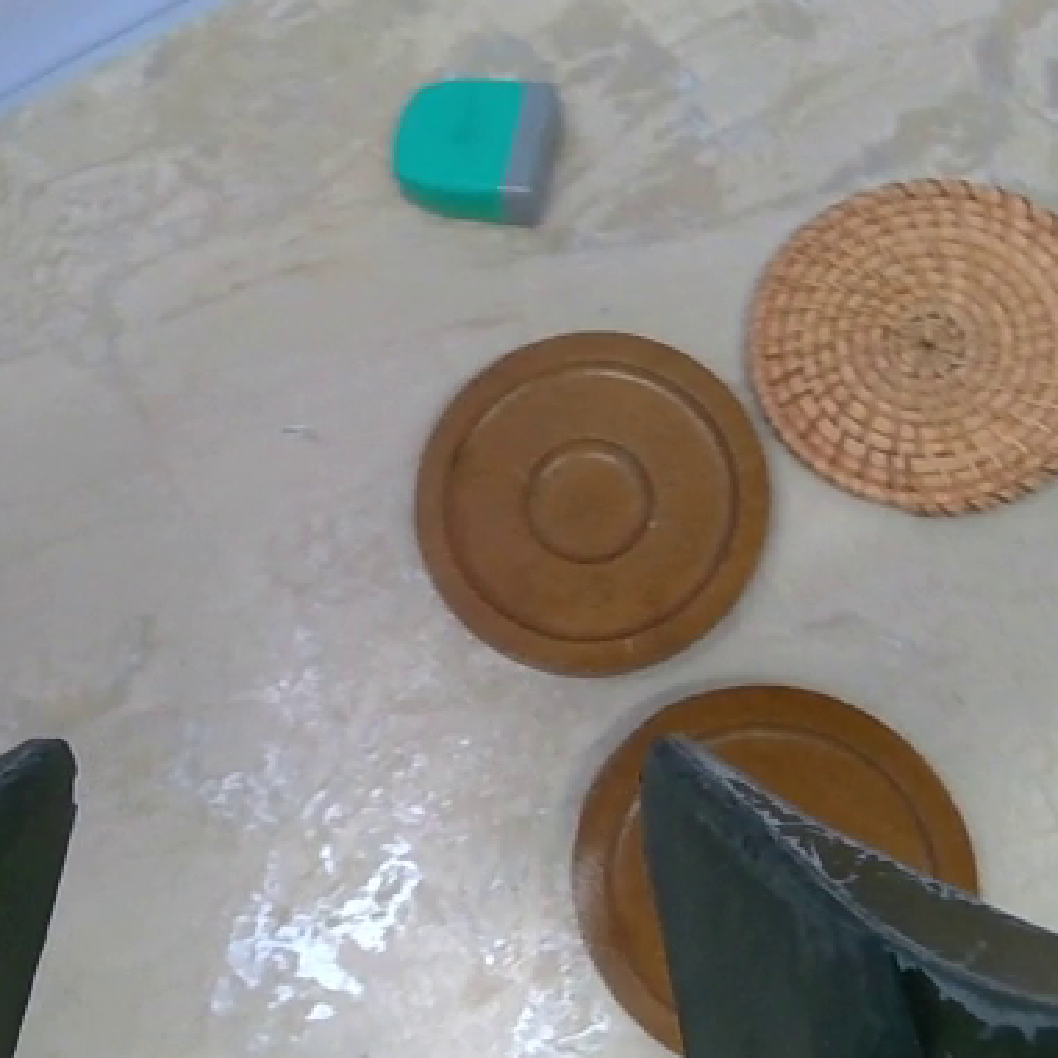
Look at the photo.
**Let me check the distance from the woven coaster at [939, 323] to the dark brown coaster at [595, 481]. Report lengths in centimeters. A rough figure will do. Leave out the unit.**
11

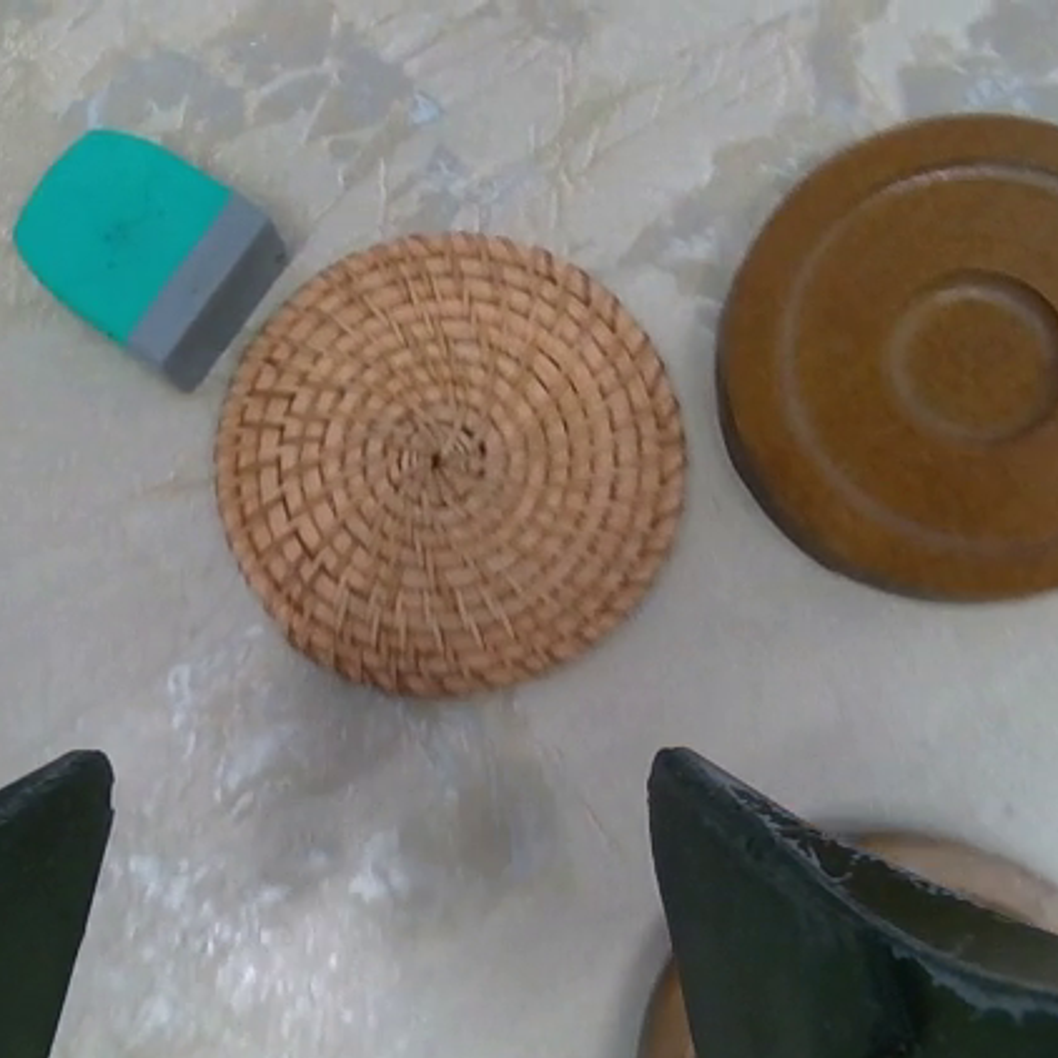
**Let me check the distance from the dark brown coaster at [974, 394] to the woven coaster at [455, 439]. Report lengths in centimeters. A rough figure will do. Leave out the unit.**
12

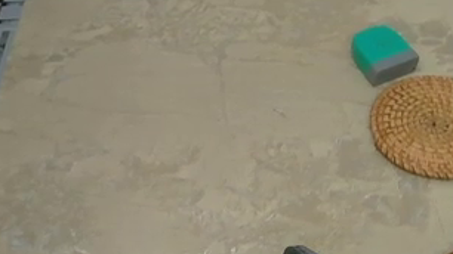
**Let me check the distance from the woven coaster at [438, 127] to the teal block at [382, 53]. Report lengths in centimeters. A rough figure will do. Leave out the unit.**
8

